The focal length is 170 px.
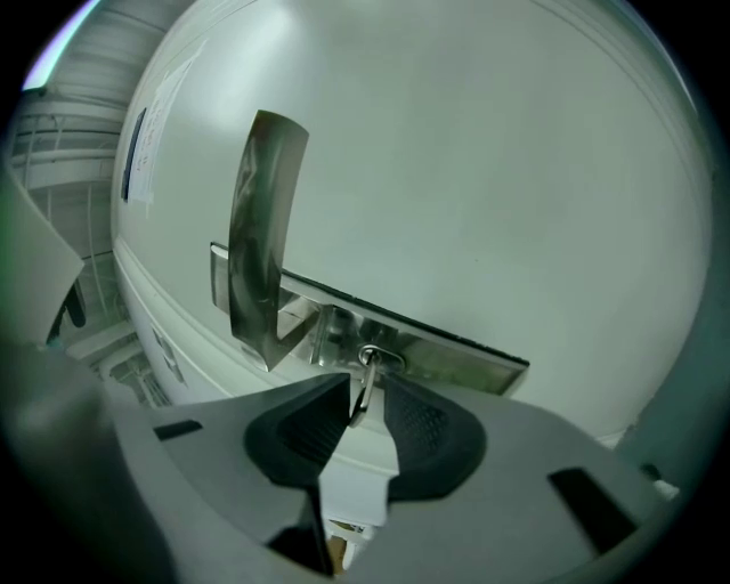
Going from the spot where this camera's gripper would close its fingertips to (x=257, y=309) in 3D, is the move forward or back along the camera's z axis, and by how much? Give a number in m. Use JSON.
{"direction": "back", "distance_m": 0.036}

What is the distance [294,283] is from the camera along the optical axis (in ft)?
0.408

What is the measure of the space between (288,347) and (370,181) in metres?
0.128

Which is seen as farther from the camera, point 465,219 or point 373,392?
point 373,392

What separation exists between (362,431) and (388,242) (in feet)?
0.693

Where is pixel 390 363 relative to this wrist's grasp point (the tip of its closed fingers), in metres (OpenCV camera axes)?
(0.028, 0.008, 0.027)

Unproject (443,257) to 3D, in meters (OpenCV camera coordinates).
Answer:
(0.050, -0.020, 0.104)

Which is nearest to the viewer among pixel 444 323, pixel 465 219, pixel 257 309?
pixel 257 309

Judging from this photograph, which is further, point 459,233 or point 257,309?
point 459,233

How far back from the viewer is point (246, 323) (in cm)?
7.1

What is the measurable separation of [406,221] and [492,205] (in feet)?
0.185

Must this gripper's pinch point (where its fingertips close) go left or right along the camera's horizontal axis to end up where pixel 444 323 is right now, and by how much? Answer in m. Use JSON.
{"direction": "right", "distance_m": 0.063}

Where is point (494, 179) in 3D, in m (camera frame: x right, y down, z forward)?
(0.081, -0.068, 0.083)

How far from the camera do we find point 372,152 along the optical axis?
94 millimetres

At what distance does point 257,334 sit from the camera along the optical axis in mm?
81

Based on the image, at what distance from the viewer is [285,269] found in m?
0.130

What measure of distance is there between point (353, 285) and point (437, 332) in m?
0.069

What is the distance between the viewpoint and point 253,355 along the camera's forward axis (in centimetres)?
9.6

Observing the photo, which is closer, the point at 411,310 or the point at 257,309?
the point at 257,309

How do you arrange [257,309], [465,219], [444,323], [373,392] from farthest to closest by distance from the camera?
1. [373,392]
2. [444,323]
3. [465,219]
4. [257,309]

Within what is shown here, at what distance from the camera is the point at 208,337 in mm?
197

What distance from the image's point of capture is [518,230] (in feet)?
0.286

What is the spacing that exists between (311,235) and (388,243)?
5.5 centimetres

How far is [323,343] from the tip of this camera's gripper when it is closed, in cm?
3.9

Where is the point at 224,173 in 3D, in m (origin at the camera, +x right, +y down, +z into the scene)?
(-0.137, -0.111, 0.121)

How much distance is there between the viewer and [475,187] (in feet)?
0.286

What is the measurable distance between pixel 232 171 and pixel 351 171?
121mm
